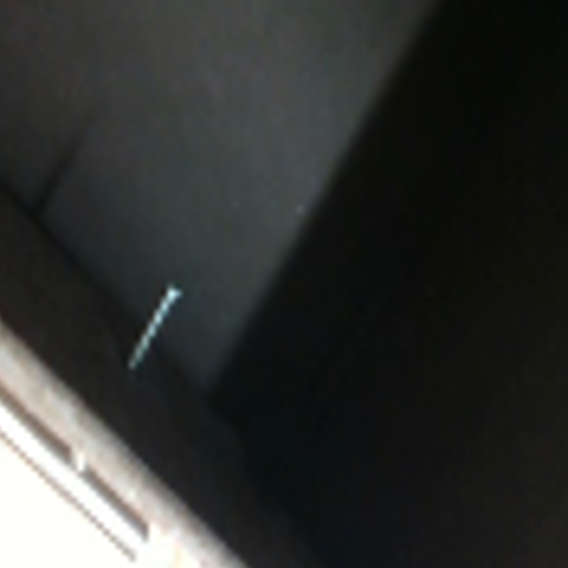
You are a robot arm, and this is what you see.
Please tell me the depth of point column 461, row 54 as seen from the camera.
approximately 412 mm

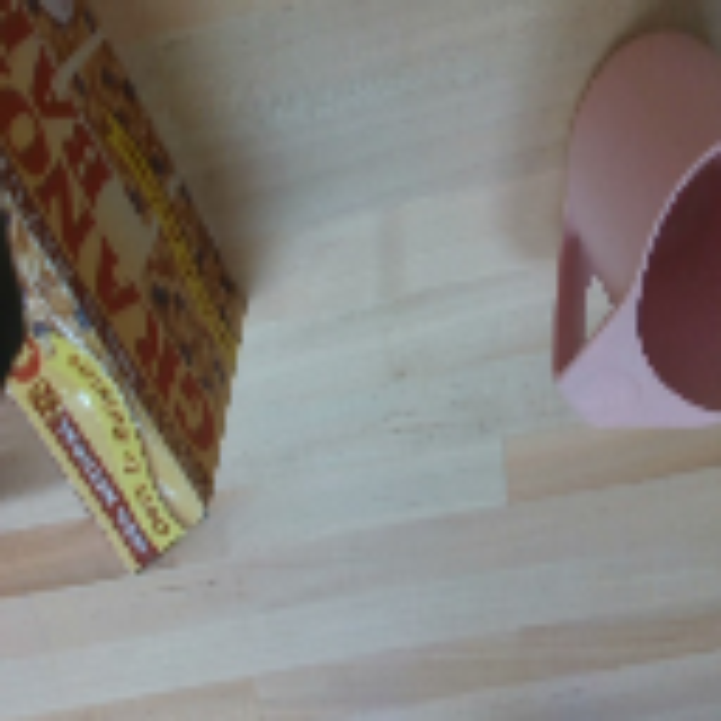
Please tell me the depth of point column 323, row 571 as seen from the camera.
approximately 414 mm

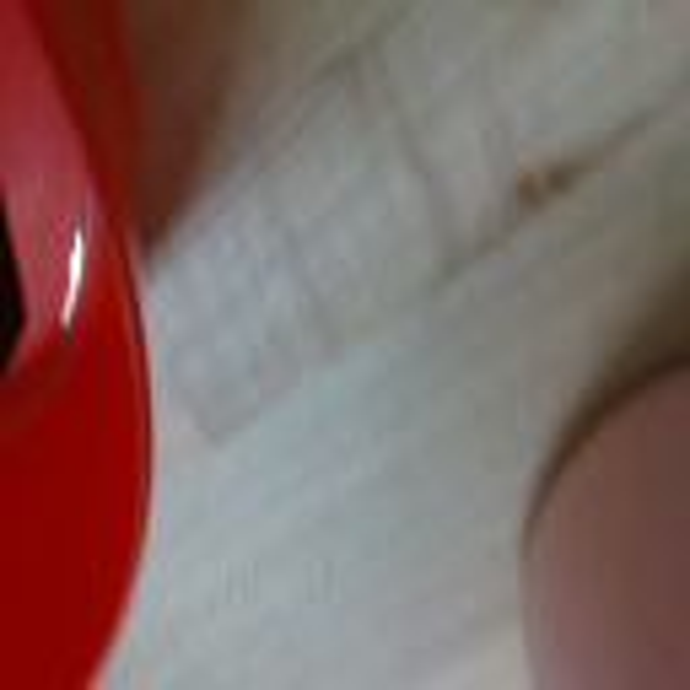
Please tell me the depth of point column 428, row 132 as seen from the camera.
approximately 103 mm

